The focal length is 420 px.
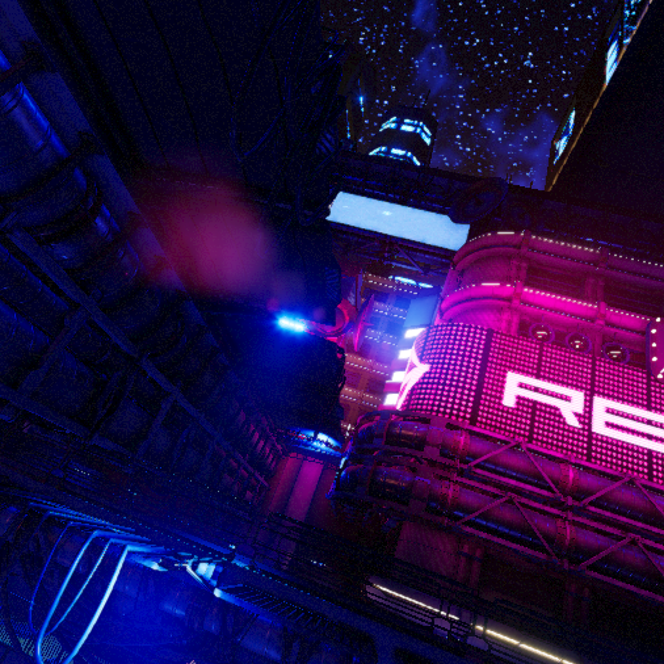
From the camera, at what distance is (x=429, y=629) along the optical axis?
1183cm

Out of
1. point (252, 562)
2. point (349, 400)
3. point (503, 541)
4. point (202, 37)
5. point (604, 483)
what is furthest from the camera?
point (349, 400)

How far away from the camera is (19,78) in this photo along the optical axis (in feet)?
20.5

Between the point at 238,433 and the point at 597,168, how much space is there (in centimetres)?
6026

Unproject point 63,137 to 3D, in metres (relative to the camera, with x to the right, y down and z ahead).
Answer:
(-5.15, -3.74, 8.09)

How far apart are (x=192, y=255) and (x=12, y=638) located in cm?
1049

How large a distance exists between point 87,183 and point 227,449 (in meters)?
13.7

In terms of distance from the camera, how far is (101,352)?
1095cm

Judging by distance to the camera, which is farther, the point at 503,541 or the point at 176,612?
the point at 503,541

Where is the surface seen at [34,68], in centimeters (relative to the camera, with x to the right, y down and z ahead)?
(-453, -401, 642)

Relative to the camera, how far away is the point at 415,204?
40.8 meters

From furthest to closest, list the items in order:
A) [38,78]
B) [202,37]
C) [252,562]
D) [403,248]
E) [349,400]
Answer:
[349,400] > [403,248] > [252,562] > [38,78] > [202,37]

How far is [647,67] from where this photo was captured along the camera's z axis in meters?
45.8

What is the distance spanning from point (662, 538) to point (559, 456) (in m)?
5.29

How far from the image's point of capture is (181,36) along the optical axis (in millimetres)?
6056

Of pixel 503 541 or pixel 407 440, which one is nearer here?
pixel 503 541

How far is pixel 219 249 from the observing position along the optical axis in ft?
34.5

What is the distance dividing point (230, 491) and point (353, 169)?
32632 mm

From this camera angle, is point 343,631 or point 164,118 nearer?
point 164,118

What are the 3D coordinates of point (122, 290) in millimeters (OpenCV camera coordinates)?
(-4977, -987, 10038)

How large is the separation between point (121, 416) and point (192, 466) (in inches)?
237

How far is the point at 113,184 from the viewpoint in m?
8.73

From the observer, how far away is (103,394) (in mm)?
10178
